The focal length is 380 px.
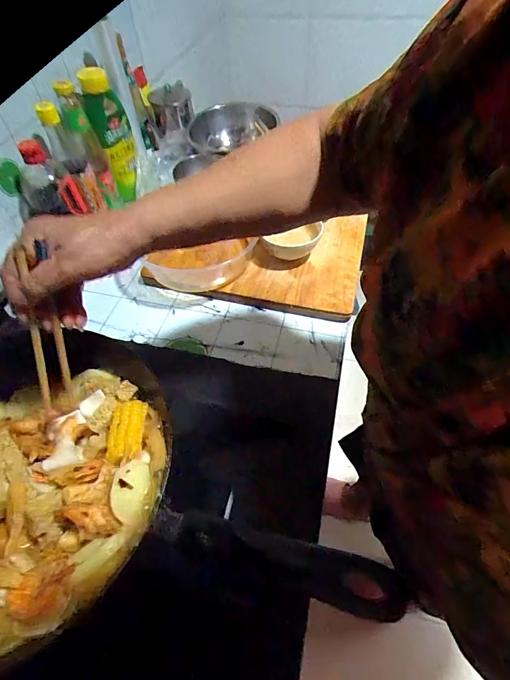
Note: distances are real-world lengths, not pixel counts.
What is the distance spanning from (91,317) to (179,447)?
0.297m

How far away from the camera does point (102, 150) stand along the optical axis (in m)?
0.751

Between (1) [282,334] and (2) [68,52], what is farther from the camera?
(2) [68,52]

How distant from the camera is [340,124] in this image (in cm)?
32.2

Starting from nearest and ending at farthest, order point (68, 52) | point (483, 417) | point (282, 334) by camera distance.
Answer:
1. point (483, 417)
2. point (282, 334)
3. point (68, 52)

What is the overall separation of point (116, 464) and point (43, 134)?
608mm

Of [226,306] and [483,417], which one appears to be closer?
[483,417]

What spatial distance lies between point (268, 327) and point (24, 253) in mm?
401

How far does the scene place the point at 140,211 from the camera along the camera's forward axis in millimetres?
345

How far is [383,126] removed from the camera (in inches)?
10.66

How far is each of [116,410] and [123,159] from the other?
0.615 meters

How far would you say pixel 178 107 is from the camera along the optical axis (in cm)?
85.2

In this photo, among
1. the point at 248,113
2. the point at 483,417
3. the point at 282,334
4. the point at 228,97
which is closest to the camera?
the point at 483,417

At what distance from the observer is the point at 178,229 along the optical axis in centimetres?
35.5

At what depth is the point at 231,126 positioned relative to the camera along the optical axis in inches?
35.09

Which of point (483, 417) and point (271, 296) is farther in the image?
point (271, 296)

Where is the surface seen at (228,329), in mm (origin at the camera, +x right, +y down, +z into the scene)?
(-45, -18, 649)

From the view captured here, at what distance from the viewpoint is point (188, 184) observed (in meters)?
0.353

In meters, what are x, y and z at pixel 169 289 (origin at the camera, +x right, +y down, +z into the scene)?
(-0.158, -0.093, 0.695)

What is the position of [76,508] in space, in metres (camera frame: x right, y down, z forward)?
(-0.158, 0.148, 0.331)

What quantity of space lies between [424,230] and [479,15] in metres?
0.104

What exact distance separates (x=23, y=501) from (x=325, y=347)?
44.8cm

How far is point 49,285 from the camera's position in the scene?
0.322m
